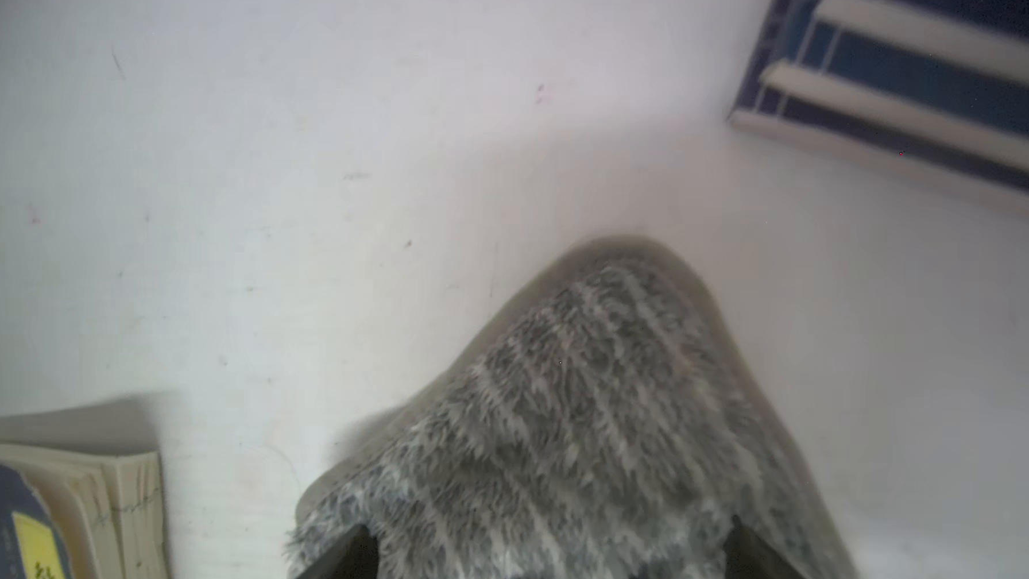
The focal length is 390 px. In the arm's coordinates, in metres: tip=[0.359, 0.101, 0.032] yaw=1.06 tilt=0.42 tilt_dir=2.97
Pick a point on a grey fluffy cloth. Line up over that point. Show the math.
Grey fluffy cloth: at (547, 493)
Where the gripper would land: (543, 532)
Error right in the picture ≈ 0.001 m
Error up in the picture ≈ 0.009 m
Picture right, in the arm's axes = (cos(yaw), sin(yaw)) = (cos(1.06), sin(1.06)) = (0.489, 0.872)
Picture up, in the arm's axes = (-sin(yaw), cos(yaw)) = (-0.872, 0.489)
Move = error right · picture right + error up · picture up = 0.001 · (0.489, 0.872) + 0.009 · (-0.872, 0.489) = (-0.007, 0.005) m
New position = tip + move = (0.359, 0.101) + (-0.007, 0.005) = (0.352, 0.106) m
Length of the move = √((-0.007)² + 0.005²) = 0.009 m
Already lined up (within 0.02 m)? 0.009 < 0.02, so yes
